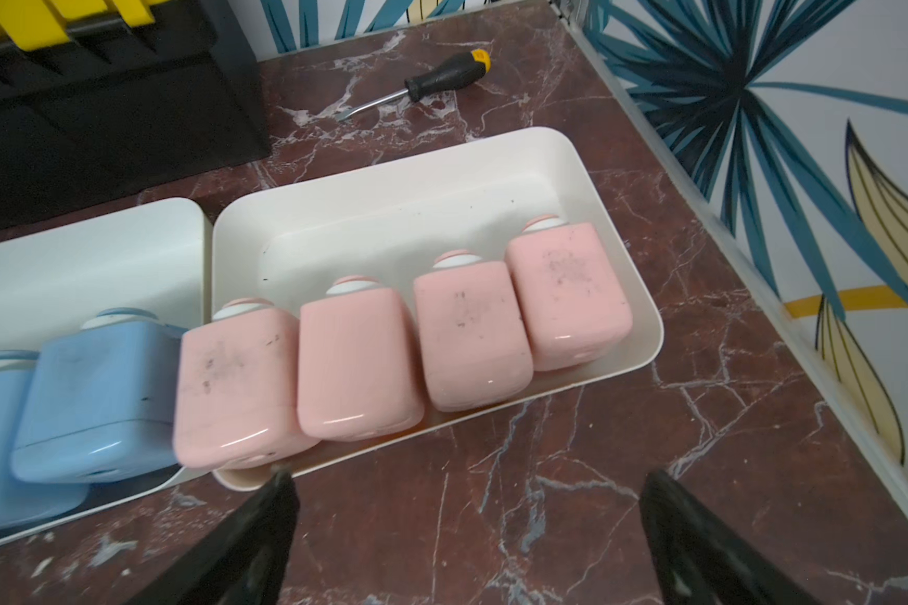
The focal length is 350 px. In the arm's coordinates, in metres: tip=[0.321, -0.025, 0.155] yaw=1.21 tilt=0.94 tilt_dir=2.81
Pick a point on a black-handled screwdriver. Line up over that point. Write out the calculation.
Black-handled screwdriver: pixel (423, 84)
Going straight down, the gripper lands at: (474, 484)
Error right in the image ≈ -0.050 m
Error up in the image ≈ 0.323 m
Image right, in the arm's axes = (cos(yaw), sin(yaw)) = (cos(1.21), sin(1.21)) = (0.353, 0.936)
Image up, in the arm's axes = (-sin(yaw), cos(yaw)) = (-0.936, 0.353)
Move = error right · image right + error up · image up = -0.050 · (0.353, 0.936) + 0.323 · (-0.936, 0.353) = (-0.320, 0.067) m
Goal = tip + move = (0.321, -0.025) + (-0.320, 0.067) = (0.001, 0.042) m
Distance to move = √((-0.320)² + 0.067²) = 0.327 m
Already lined up (within 0.02 m)? 0.327 ≥ 0.02, so no
